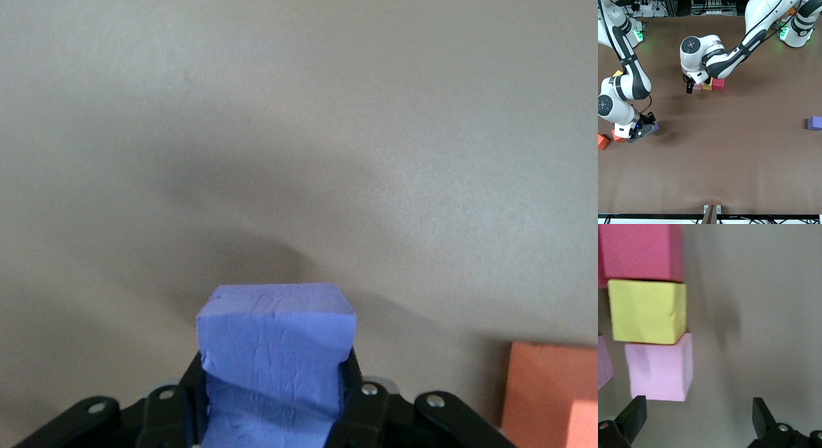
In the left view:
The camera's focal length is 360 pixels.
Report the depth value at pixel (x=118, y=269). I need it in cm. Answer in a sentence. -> It's about 24.7 cm away.
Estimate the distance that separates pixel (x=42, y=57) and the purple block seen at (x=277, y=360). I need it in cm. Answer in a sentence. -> It comes to 24.7 cm.
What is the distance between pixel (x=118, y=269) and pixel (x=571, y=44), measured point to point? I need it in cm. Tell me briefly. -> Estimated: 30.4 cm.
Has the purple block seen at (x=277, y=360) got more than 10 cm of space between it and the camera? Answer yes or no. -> yes
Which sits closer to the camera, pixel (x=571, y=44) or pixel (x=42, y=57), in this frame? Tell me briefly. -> Pixel (x=571, y=44), by the look of it.
